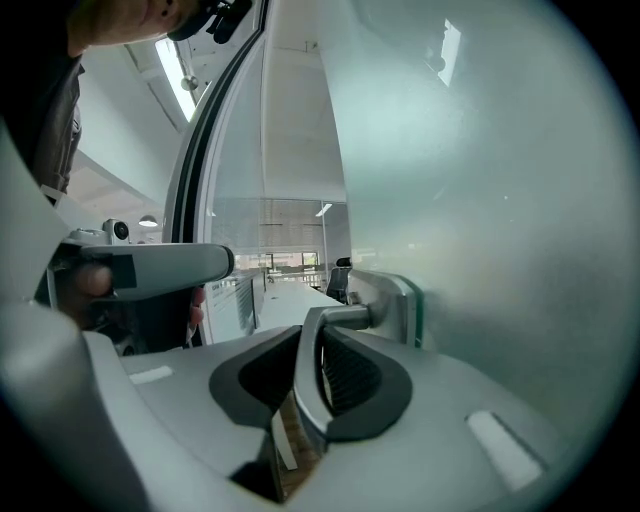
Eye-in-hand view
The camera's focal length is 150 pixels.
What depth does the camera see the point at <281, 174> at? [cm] 295.9 cm
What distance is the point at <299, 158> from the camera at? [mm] 2984 mm
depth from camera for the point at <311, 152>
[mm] 3030 mm
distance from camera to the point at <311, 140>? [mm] 2945 mm
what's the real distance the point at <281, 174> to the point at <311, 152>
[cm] 86.8 cm
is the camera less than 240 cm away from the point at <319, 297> Yes
